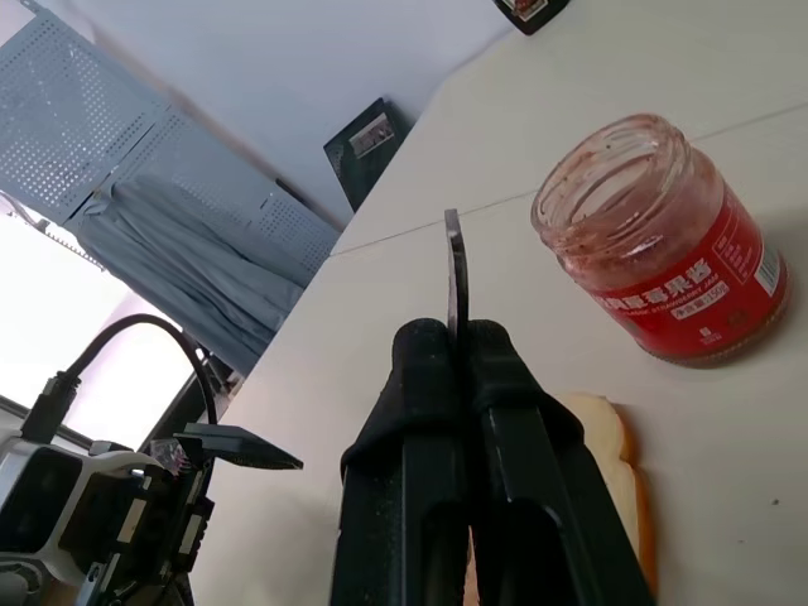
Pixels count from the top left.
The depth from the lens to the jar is 15.4 cm.
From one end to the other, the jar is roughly 9.2 cm.
